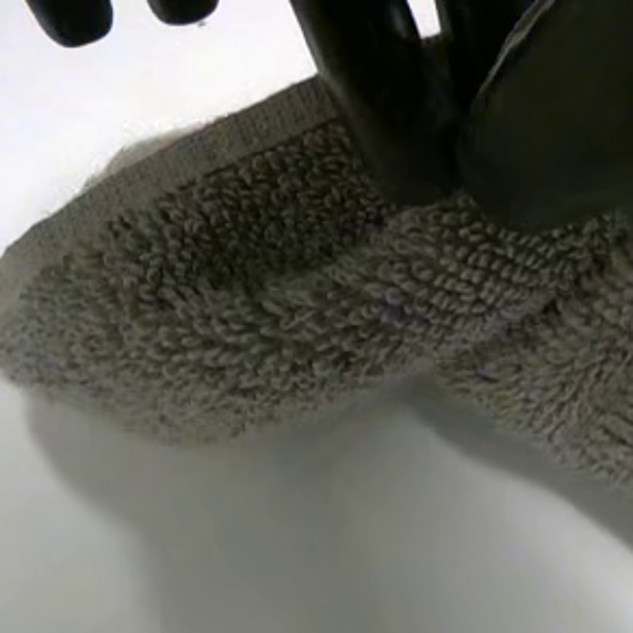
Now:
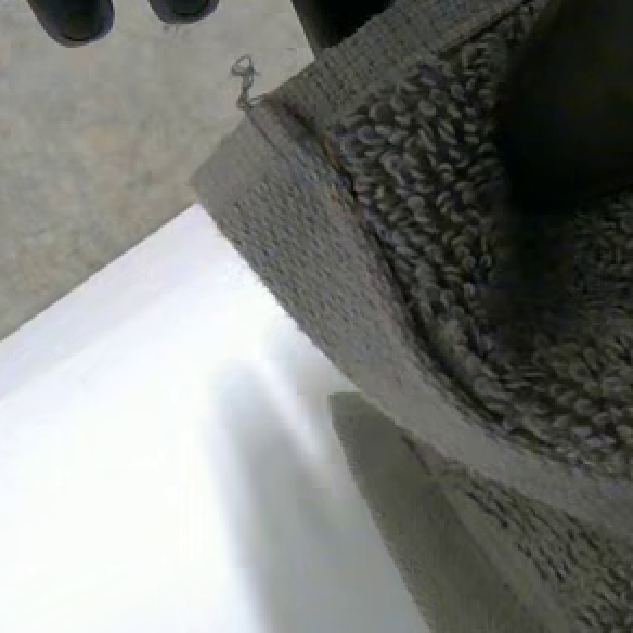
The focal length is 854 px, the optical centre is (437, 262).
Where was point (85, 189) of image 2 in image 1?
out of view
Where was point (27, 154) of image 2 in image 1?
out of view
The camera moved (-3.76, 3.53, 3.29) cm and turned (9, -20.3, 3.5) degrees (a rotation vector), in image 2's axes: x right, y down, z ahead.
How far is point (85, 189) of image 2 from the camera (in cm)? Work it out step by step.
Same point in image 1: out of view, so can't triangulate
Estimated depth ≈ 58.8 cm
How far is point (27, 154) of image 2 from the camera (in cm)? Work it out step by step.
Same point in image 1: out of view, so can't triangulate
Estimated depth ≈ 57.0 cm
